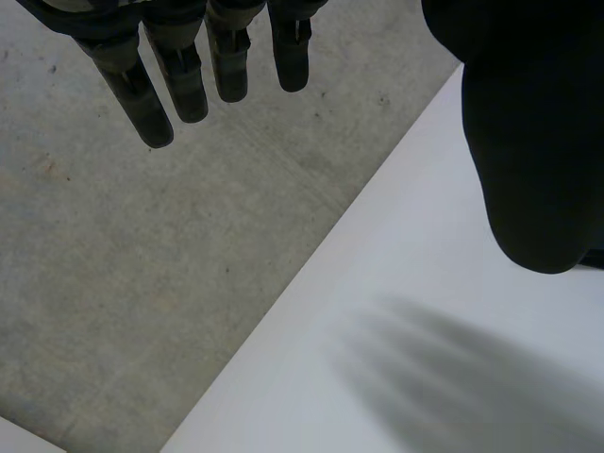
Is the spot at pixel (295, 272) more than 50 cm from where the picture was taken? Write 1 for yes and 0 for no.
1
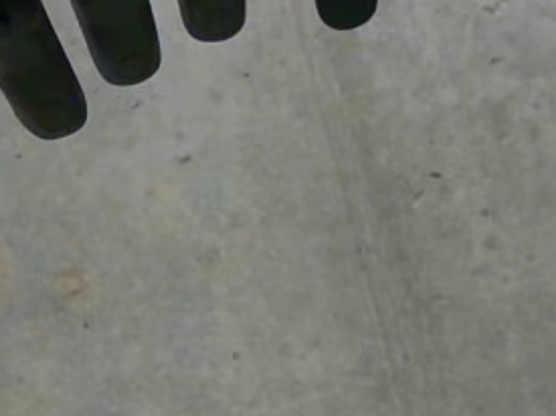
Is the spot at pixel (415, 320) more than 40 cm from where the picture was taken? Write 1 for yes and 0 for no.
1
